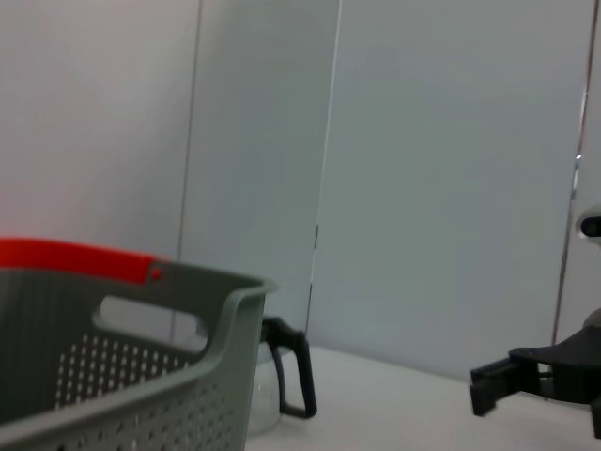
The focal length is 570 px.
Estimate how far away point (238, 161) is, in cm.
74.0
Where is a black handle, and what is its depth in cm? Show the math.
Pixel: (278, 334)
Edge pixels: (280, 318), (304, 418)
Apparent size = √((304 - 280)² + (418 - 318)²) = 103 px
Real size ≈ 10.8 cm
Depth = focal length · real size / apparent size = 570 · 10.8 / 103 = 59.8 cm
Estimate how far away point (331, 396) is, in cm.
74.2
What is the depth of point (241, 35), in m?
0.712
